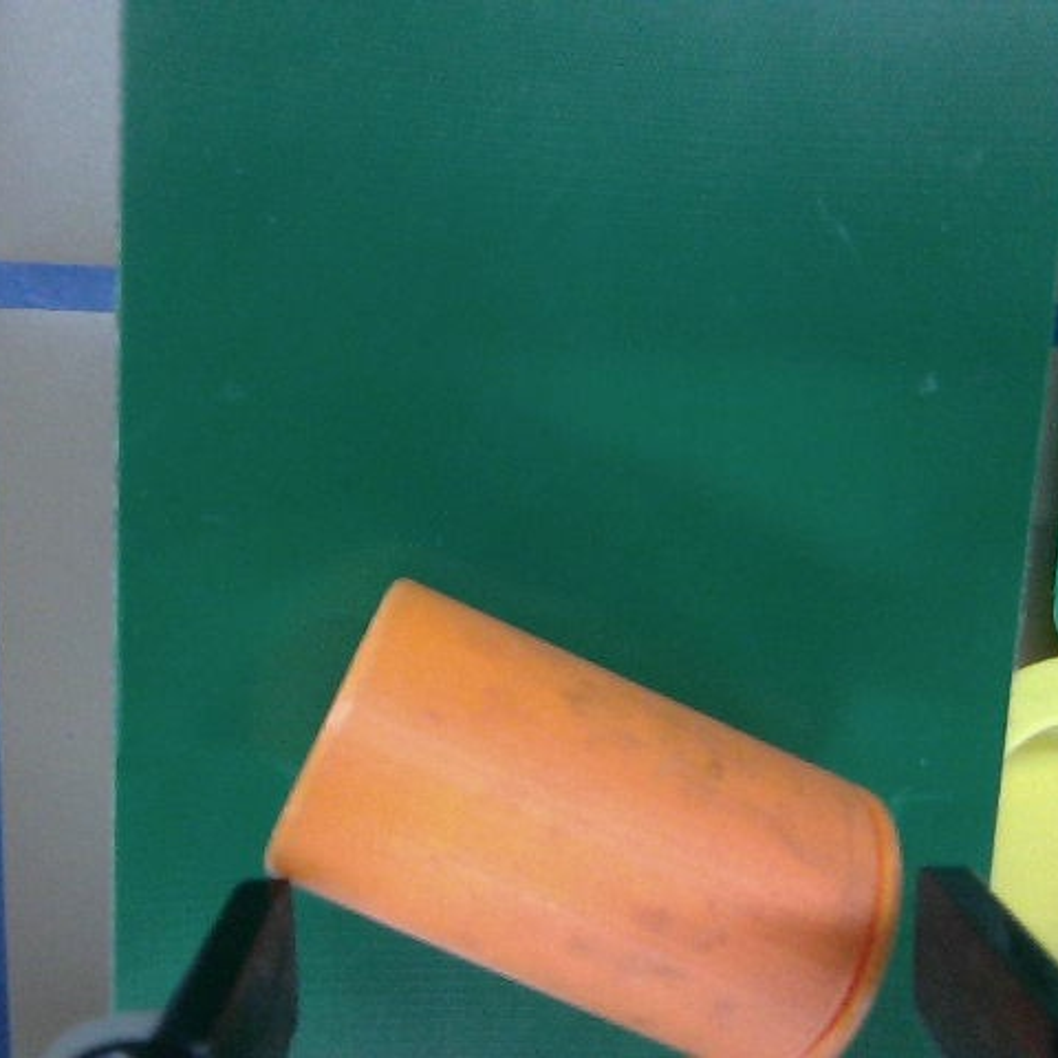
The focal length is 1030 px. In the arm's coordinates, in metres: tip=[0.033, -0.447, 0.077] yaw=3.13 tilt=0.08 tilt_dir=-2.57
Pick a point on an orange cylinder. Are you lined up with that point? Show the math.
Orange cylinder: at (501, 799)
Going straight down, the gripper lands at: (597, 898)
Gap right in the picture: about -0.015 m
Gap up in the picture: about 0.025 m
Picture right, in the arm's axes = (cos(yaw), sin(yaw)) = (cos(3.13), sin(3.13)) = (-1.000, 0.012)
Picture up, in the arm's axes = (-sin(yaw), cos(yaw)) = (-0.012, -1.000)
Move = gap right * picture right + gap up * picture up = -0.015 * (-1.000, 0.012) + 0.025 * (-0.012, -1.000) = (0.015, -0.025) m
Target = tip + move = (0.033, -0.447) + (0.015, -0.025) = (0.048, -0.472) m
Length of the move = sqrt(0.015^2 + (-0.025)^2) = 0.029 m
Lined up (within 0.02 m)? 0.029 >= 0.02, so no
